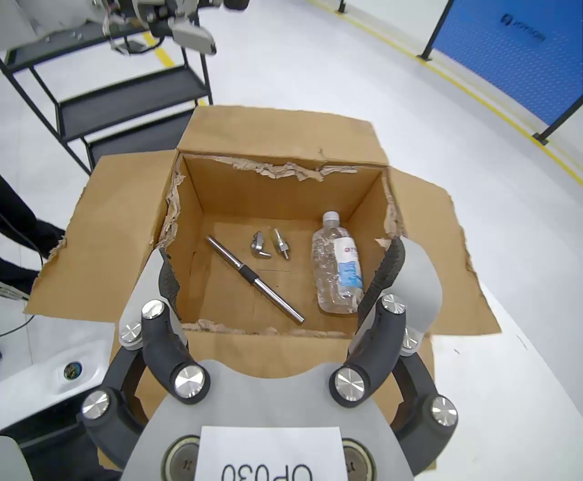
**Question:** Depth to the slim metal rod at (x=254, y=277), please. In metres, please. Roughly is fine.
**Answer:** 0.4

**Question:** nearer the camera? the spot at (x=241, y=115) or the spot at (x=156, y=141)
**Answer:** spot at (x=241, y=115)

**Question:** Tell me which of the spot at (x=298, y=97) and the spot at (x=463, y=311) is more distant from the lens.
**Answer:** spot at (x=298, y=97)

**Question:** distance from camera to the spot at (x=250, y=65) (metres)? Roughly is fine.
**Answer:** 1.9

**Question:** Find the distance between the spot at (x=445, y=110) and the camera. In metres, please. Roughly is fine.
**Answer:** 1.8

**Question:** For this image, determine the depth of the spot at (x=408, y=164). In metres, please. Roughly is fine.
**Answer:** 1.4

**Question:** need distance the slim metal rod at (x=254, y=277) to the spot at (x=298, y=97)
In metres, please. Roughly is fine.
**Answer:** 1.8

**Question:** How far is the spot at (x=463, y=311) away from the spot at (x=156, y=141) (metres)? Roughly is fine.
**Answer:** 1.5

